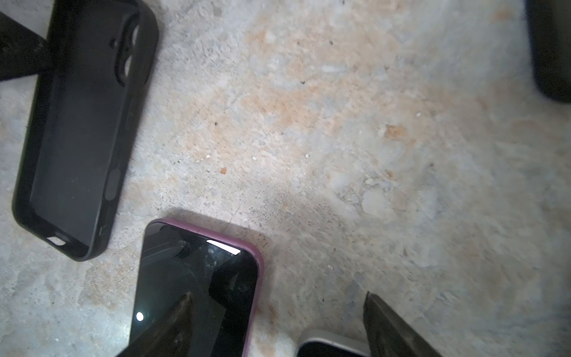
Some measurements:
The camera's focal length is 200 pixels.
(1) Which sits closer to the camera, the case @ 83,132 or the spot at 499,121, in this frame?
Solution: The spot at 499,121.
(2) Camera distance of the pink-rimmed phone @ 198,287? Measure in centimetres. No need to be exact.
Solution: Looks like 11 centimetres.
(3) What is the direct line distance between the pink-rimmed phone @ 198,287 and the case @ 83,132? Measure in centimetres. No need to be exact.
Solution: I get 12 centimetres.
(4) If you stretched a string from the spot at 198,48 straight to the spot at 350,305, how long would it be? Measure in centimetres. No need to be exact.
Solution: approx 15 centimetres
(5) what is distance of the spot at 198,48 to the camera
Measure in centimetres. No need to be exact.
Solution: Roughly 11 centimetres.
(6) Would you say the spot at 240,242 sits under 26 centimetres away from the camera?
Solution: Yes.
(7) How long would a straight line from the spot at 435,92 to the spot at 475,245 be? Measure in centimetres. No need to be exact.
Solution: Estimated: 7 centimetres.
